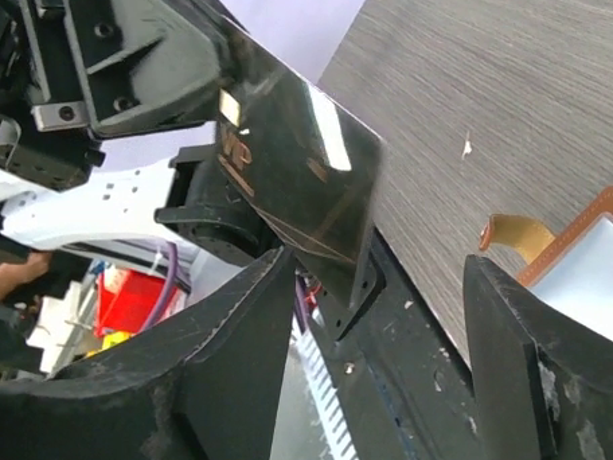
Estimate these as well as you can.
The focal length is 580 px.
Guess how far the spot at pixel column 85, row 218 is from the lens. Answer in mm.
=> 511 mm
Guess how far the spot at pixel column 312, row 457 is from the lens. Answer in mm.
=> 453 mm
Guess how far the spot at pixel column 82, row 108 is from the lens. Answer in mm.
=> 239 mm
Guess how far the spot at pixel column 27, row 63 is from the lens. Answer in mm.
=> 315 mm
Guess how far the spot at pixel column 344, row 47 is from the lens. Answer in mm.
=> 663 mm
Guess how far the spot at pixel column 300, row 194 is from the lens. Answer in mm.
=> 167 mm
